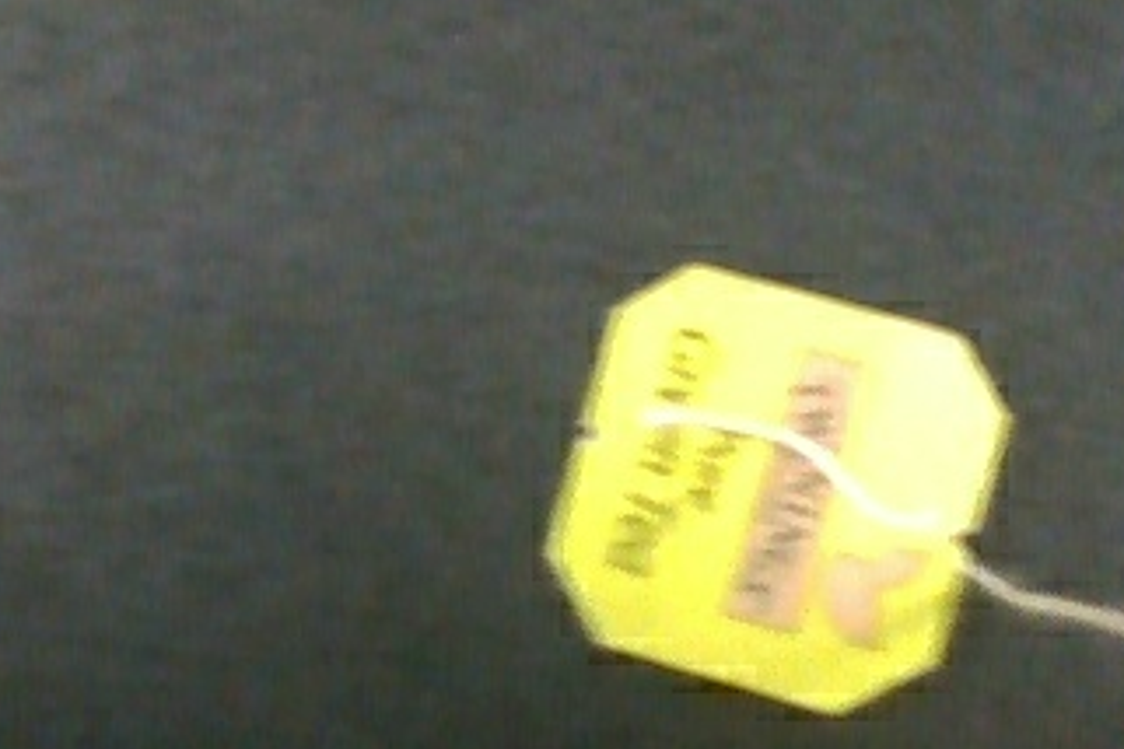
> How wide is the tag where the fingers would close on it (mm)?
28 mm
> Estimate depth: the tag. (Unit: mm)
155 mm
